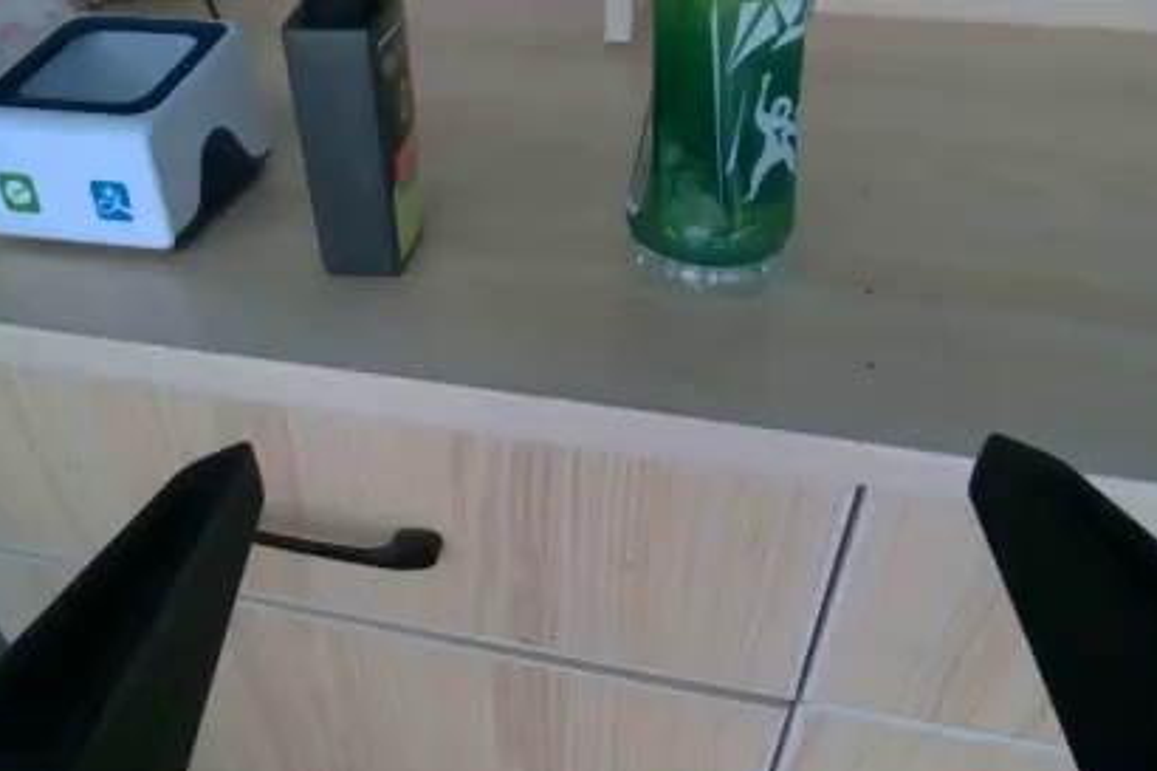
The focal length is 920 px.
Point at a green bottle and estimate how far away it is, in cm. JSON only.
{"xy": [712, 193], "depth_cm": 34.2}
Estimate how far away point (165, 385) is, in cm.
37.1
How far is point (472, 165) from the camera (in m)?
0.478
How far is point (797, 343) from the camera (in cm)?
35.7
